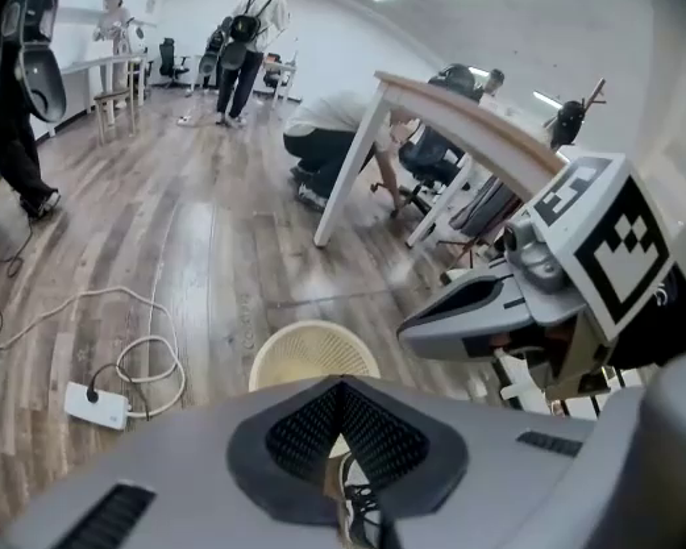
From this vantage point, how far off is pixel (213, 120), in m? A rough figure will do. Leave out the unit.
1.77
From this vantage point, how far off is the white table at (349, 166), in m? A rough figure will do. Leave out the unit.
0.69
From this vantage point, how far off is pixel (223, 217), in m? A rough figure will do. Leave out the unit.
0.87
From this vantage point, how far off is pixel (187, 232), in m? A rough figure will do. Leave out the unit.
0.74
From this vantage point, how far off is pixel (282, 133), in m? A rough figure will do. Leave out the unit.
2.09
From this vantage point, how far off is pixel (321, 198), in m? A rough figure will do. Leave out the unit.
1.18
